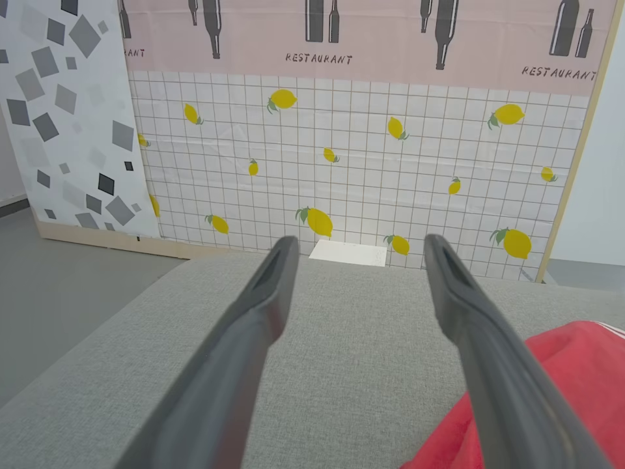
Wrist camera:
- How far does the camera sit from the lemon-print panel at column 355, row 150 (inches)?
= 34.1
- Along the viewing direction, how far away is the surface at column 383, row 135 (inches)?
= 32.6
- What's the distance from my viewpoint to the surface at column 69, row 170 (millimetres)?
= 1133
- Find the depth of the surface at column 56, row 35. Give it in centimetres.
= 92.9
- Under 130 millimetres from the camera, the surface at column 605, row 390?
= No.
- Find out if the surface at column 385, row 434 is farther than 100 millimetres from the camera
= Yes.
